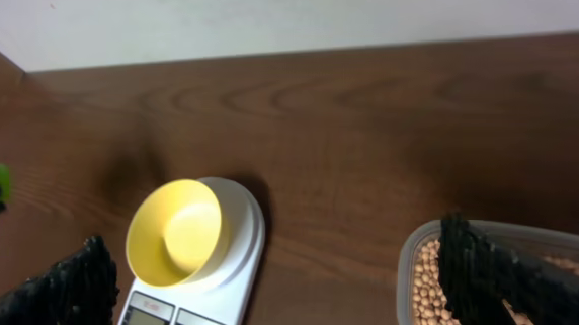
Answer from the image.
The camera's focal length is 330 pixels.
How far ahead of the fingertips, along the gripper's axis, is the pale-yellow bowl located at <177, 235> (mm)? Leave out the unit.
243

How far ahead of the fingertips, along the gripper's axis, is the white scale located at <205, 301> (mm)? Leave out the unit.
185

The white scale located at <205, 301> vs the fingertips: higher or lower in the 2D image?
lower

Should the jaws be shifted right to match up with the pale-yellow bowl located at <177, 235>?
no

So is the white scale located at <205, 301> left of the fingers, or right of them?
left

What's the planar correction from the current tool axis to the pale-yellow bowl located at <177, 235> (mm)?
left by 108, then down by 199

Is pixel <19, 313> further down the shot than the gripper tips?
yes

